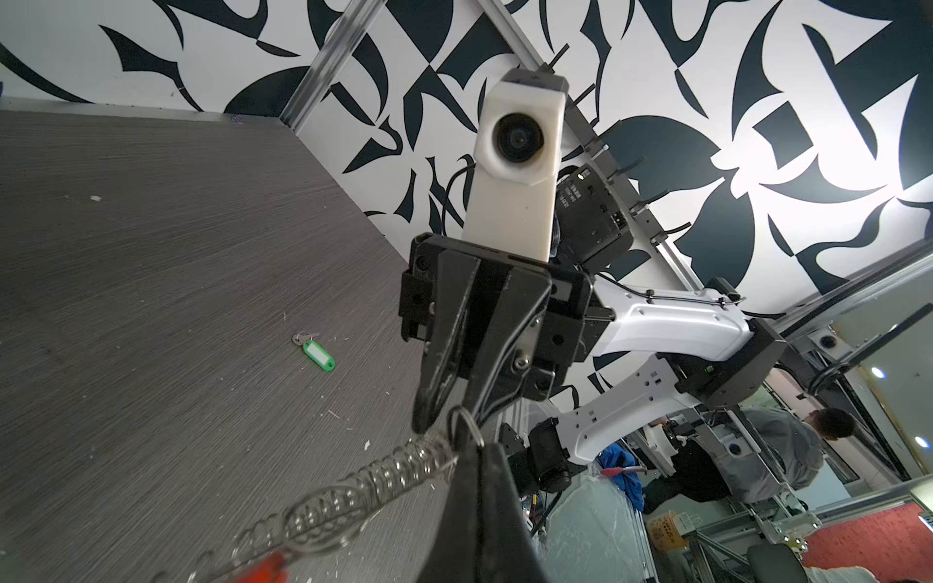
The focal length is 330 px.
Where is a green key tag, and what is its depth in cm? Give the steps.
Location: (312, 349)
Opposite edges: (305, 342), (332, 368)
Size in pixels = √((332 - 305)² + (368 - 342)²) = 37 px
True size ≈ 4.9 cm
Depth = focal length × true size / size in pixels = 330 × 4.9 / 37 = 43.7 cm
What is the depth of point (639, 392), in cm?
42.4
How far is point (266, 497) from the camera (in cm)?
31.2
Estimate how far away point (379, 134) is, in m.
0.713
